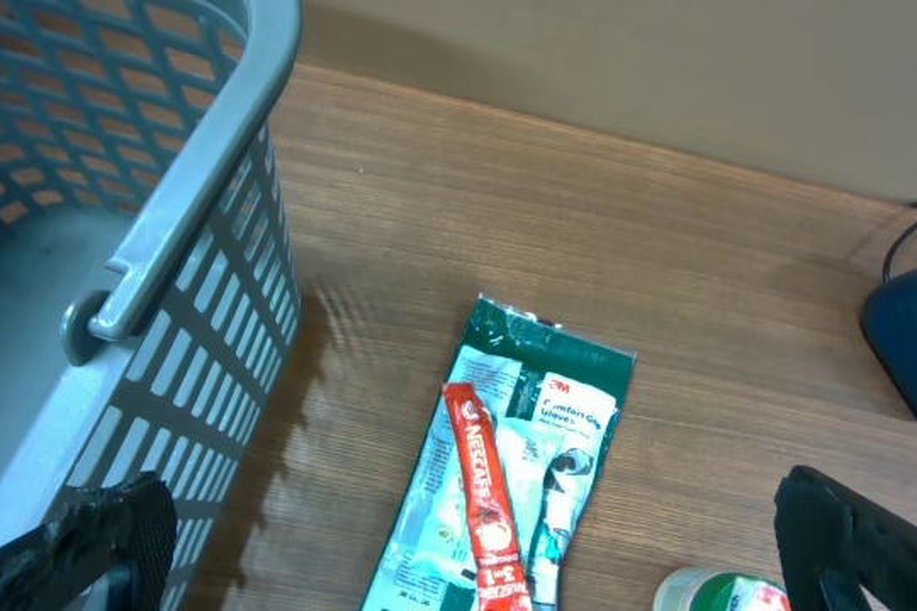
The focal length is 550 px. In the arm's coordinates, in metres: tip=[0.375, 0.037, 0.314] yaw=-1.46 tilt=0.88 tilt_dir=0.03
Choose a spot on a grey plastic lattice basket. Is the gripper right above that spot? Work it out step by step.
Grey plastic lattice basket: at (123, 287)
Spot straight below the gripper: (442, 537)
Offset right in the picture ≈ -0.100 m
Offset up in the picture ≈ 0.059 m
Picture right, in the arm's axes = (cos(yaw), sin(yaw)) = (cos(-1.46), sin(-1.46)) = (0.111, -0.994)
Picture up, in the arm's axes = (-sin(yaw), cos(yaw)) = (0.994, 0.111)
Move = offset right * picture right + offset up * picture up = -0.100 * (0.111, -0.994) + 0.059 * (0.994, 0.111) = (0.048, 0.106) m
New position = tip + move = (0.375, 0.037) + (0.048, 0.106) = (0.423, 0.143) m
Distance to move = sqrt(0.048^2 + 0.106^2) = 0.116 m
Lined up (within 0.02 m)? 0.116 >= 0.02, so no
